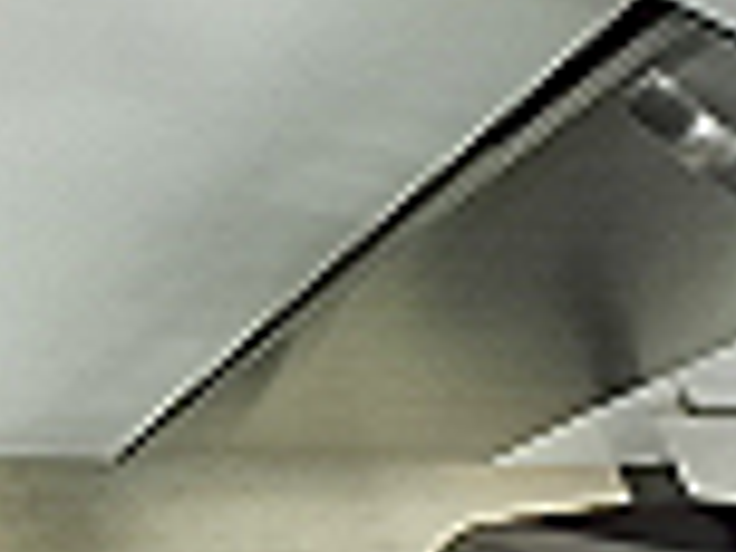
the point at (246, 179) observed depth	58cm
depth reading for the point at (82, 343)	74cm
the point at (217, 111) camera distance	51cm
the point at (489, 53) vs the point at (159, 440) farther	The point at (159, 440)
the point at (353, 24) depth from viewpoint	47cm
